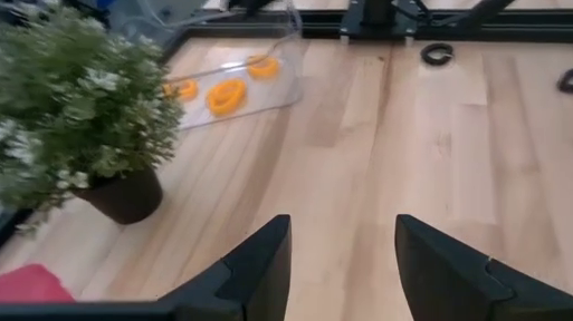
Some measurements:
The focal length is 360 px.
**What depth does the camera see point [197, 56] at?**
Roughly 26.3 inches.

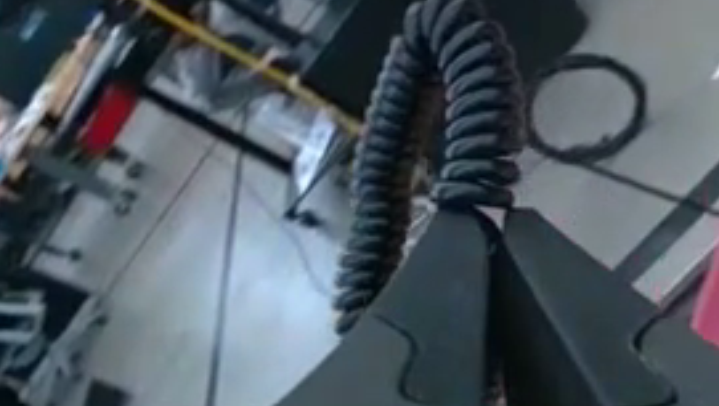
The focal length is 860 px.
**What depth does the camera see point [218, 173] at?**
Roughly 181.9 inches.

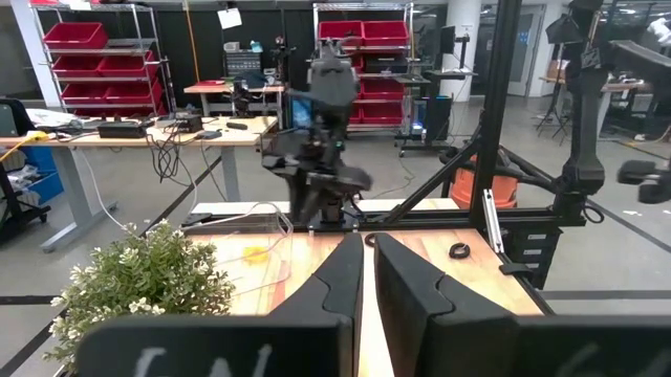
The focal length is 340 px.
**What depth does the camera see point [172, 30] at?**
Roughly 169.8 inches.

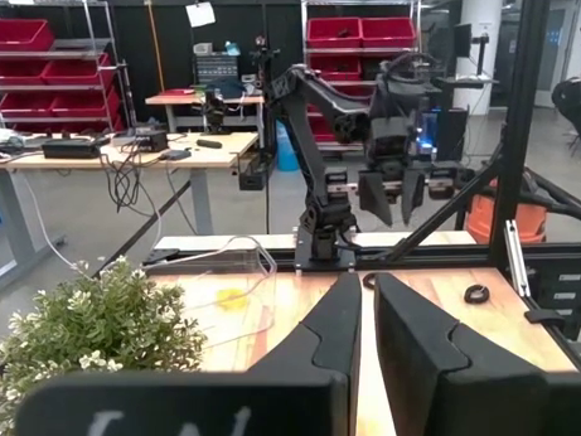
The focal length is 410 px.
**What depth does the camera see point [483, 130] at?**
Roughly 155.2 inches.

